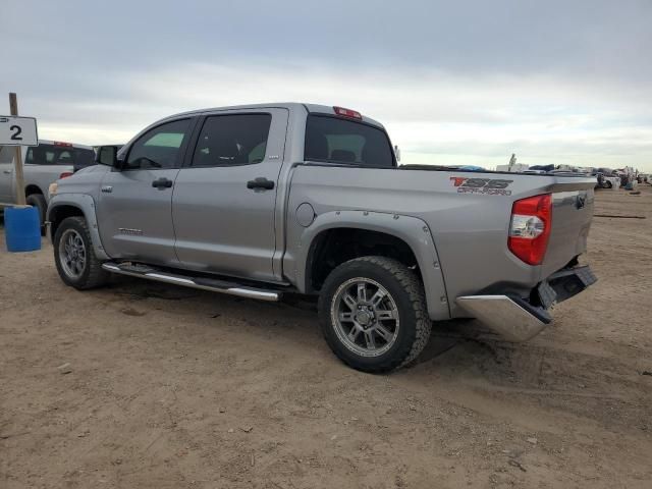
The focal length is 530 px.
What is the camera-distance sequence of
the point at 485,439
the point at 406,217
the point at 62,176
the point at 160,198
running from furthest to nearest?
1. the point at 62,176
2. the point at 160,198
3. the point at 406,217
4. the point at 485,439

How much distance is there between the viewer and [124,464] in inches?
103

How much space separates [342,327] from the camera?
3881 mm

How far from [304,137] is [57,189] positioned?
357cm

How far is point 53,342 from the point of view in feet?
14.1

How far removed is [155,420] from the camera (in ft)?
9.97

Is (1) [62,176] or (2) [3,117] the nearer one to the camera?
(2) [3,117]

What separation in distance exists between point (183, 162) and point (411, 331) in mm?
2716

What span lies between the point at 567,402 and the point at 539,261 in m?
1.02

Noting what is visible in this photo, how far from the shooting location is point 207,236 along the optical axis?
460 cm

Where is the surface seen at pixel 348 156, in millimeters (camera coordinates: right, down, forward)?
(208, -799, 4785)

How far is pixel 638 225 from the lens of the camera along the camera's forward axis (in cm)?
1538

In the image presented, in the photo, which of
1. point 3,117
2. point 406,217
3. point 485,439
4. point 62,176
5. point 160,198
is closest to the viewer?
point 485,439

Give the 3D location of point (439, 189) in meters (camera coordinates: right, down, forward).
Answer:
(0.72, -0.35, 3.35)

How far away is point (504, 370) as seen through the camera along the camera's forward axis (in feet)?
13.0

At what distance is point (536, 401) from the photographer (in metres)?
3.44

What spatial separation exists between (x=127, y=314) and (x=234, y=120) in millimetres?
2155

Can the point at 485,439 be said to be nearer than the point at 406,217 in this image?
Yes

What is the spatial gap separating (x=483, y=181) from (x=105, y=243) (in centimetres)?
408

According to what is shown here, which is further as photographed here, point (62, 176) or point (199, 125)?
point (62, 176)

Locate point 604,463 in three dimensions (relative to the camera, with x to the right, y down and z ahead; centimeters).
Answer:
(144, 113, 272)

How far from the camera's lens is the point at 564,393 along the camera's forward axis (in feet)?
11.7

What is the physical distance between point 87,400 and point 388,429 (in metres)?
1.86
